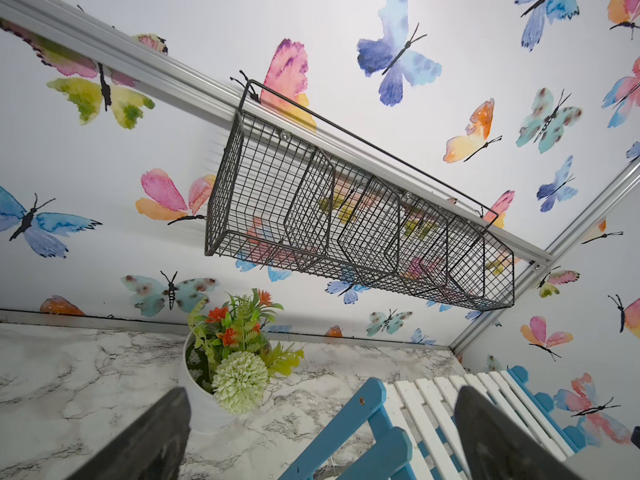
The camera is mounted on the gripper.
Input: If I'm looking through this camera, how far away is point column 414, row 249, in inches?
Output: 23.4 in
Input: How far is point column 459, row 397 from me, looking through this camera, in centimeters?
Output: 8.4 cm
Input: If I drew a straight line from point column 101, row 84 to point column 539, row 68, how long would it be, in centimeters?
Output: 64.3 cm
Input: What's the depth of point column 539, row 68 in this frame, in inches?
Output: 18.1 in
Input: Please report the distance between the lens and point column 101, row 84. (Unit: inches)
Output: 11.9 in
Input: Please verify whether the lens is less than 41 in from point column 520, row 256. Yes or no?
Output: yes
